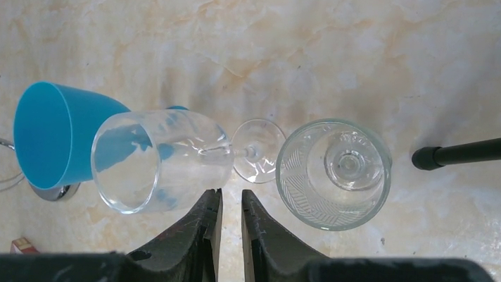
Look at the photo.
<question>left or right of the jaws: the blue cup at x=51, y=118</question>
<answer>left</answer>
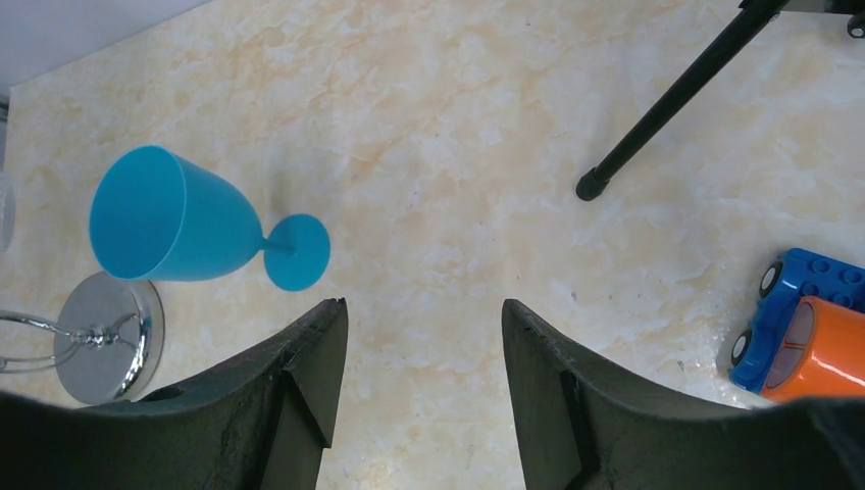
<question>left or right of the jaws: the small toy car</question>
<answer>right</answer>
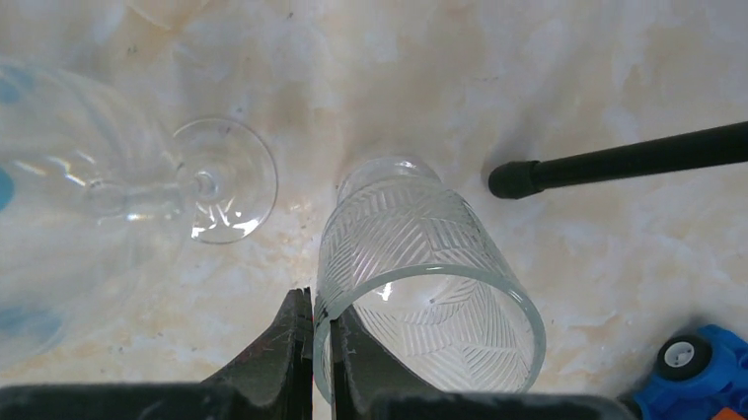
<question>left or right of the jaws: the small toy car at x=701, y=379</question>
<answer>right</answer>
